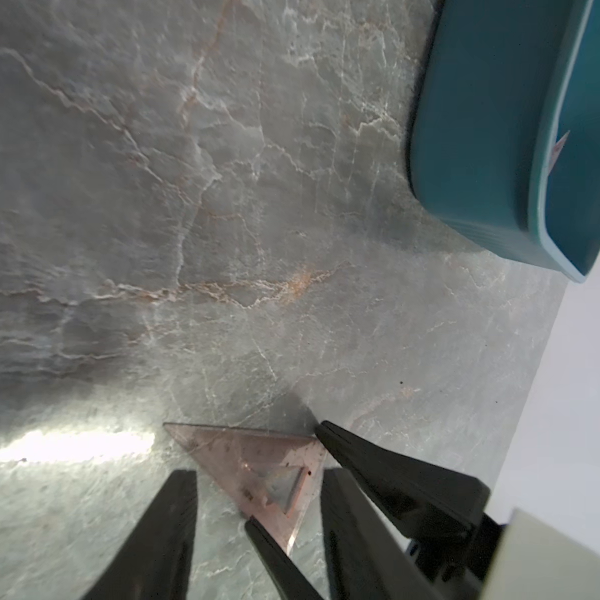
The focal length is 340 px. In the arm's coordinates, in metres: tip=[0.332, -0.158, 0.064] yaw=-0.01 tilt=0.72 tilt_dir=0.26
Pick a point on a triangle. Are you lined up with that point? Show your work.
Triangle: pixel (264, 467)
Spot straight below the gripper: (171, 405)
Error right in the picture ~ 0.049 m
Error up in the picture ~ -0.055 m
Picture right, in the arm's axes = (cos(yaw), sin(yaw)) = (cos(-0.01), sin(-0.01)) = (1.000, -0.010)
Picture up, in the arm's axes = (-sin(yaw), cos(yaw)) = (0.010, 1.000)
Move = error right * picture right + error up * picture up = 0.049 * (1.000, -0.010) + (-0.055) * (0.010, 1.000) = (0.048, -0.055) m
New position = tip + move = (0.332, -0.158) + (0.048, -0.055) = (0.380, -0.213) m
Distance to move = sqrt(0.048**2 + (-0.055)**2) = 0.073 m
Lined up (within 0.02 m)? 0.073 >= 0.02, so no
